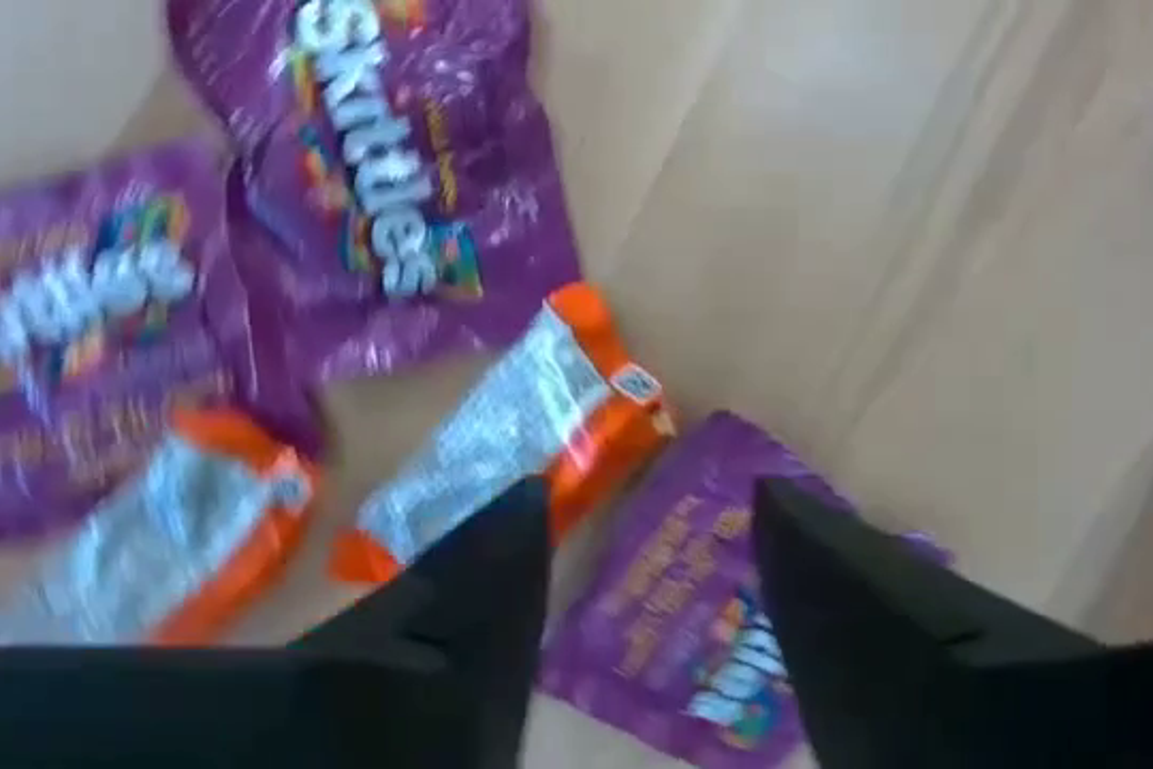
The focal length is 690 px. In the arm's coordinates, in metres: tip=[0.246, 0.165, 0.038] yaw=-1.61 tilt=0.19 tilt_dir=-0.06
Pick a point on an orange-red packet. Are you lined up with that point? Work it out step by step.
Orange-red packet: pixel (562, 415)
Going straight down, the gripper lands at: (646, 453)
Gap right in the image ≈ -0.017 m
Gap up in the image ≈ 0.009 m
Image right, in the arm's axes = (cos(yaw), sin(yaw)) = (cos(-1.61), sin(-1.61)) = (-0.039, -0.999)
Image up, in the arm's axes = (-sin(yaw), cos(yaw)) = (0.999, -0.039)
Move = gap right × image right + gap up × image up = -0.017 × (-0.039, -0.999) + 0.009 × (0.999, -0.039) = (0.010, 0.017) m
Target = tip + move = (0.246, 0.165) + (0.010, 0.017) = (0.256, 0.182) m
Length of the move = √(0.010² + 0.017²) = 0.01972 m
Lined up (within 0.02 m)? 0.01972 < 0.02, so yes
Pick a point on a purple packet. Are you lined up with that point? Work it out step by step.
Purple packet: pixel (372, 99)
Going straight down, the gripper lands at: (646, 453)
Gap right in the image ≈ -0.053 m
Gap up in the image ≈ 0.071 m
Image right, in the arm's axes = (cos(yaw), sin(yaw)) = (cos(-1.61), sin(-1.61)) = (-0.039, -0.999)
Image up, in the arm's axes = (-sin(yaw), cos(yaw)) = (0.999, -0.039)
Move = gap right × image right + gap up × image up = -0.053 × (-0.039, -0.999) + 0.071 × (0.999, -0.039) = (0.073, 0.050) m
Target = tip + move = (0.246, 0.165) + (0.073, 0.050) = (0.319, 0.215) m
Length of the move = √(0.073² + 0.050²) = 0.088 m
Lined up (within 0.02 m)? 0.088 ≥ 0.02, so no
